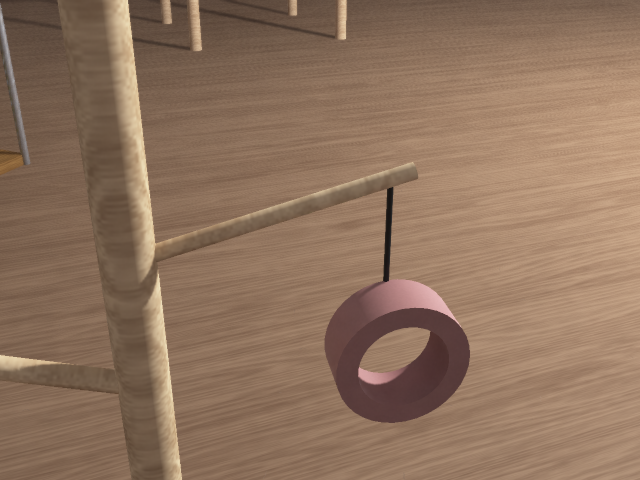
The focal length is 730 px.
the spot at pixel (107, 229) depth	8.5 in
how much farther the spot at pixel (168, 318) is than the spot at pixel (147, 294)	18.6 in
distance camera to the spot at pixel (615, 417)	22.6 in
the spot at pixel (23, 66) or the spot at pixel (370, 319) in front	the spot at pixel (370, 319)
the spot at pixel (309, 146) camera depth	45.1 in
